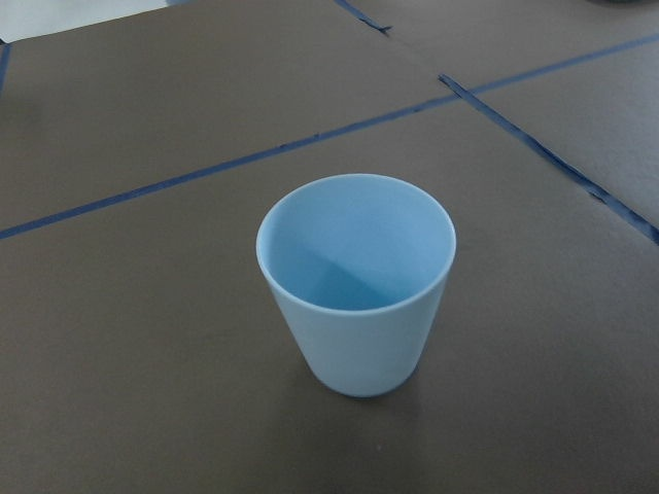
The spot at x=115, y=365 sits 10.0 inches from the camera.
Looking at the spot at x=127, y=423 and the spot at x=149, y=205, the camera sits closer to the spot at x=127, y=423.
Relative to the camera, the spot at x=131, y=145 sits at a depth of 15.9 inches.
